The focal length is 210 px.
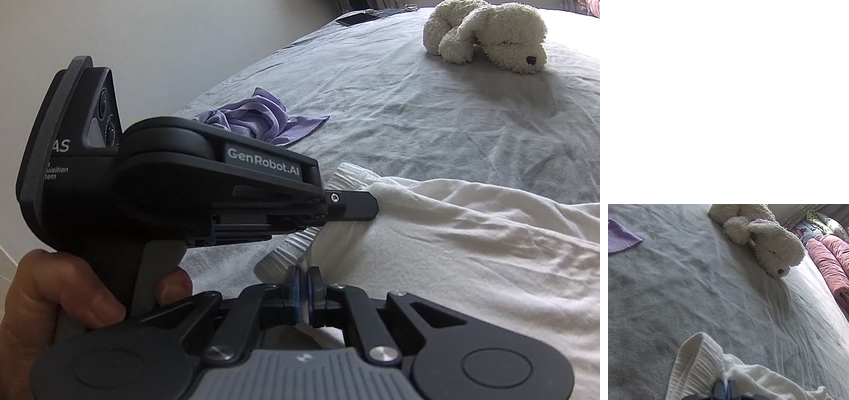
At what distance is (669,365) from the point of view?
16.3cm

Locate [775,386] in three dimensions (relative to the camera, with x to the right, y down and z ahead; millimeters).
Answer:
(53, 93, 215)

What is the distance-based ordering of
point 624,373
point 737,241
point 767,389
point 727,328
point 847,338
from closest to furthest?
point 624,373 < point 767,389 < point 727,328 < point 737,241 < point 847,338

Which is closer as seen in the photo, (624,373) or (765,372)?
(624,373)

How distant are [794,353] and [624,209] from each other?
356mm

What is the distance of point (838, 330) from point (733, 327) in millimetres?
547

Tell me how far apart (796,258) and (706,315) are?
339mm

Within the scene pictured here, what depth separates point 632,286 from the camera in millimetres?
187

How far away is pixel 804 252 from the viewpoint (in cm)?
49.2

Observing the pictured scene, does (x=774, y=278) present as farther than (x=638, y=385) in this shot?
Yes

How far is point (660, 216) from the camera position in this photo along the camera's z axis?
1.080 feet

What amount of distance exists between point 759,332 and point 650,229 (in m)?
0.219

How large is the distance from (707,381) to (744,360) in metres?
0.094

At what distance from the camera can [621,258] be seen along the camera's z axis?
0.202 m

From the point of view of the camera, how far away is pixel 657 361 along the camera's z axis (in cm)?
15.7

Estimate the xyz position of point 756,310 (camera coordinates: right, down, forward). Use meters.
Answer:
(0.044, 0.012, 0.324)

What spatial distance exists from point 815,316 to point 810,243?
1.074 metres

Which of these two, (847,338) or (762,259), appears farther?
(847,338)

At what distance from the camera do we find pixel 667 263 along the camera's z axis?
0.248 m

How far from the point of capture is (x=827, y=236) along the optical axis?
1383mm

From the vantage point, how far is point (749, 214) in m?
0.514

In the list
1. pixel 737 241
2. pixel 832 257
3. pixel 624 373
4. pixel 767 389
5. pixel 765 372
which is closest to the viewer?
pixel 624 373

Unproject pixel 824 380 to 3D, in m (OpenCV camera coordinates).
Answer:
(0.177, 0.137, 0.332)
